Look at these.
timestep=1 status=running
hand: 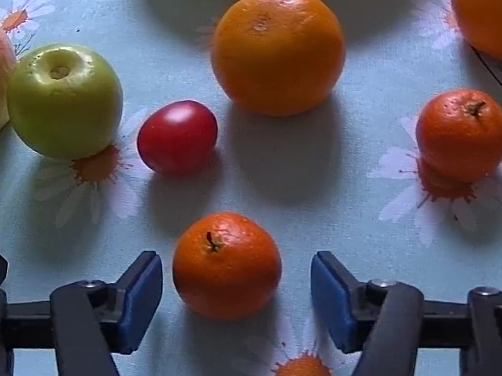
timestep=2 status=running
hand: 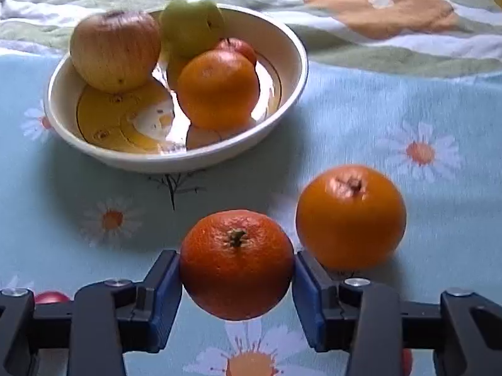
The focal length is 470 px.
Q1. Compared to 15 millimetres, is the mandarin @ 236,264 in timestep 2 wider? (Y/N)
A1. Y

